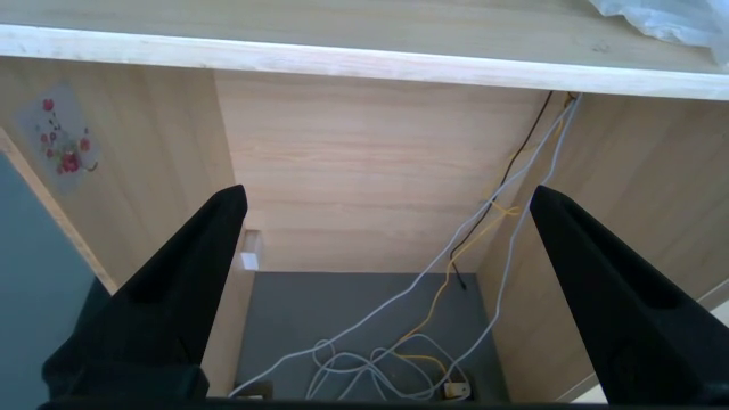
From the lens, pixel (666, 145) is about 55.7 centimeters away.
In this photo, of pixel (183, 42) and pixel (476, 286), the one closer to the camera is pixel (183, 42).
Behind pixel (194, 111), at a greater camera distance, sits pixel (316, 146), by 20.5 centimeters.
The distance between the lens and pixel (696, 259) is 51.6 centimeters.
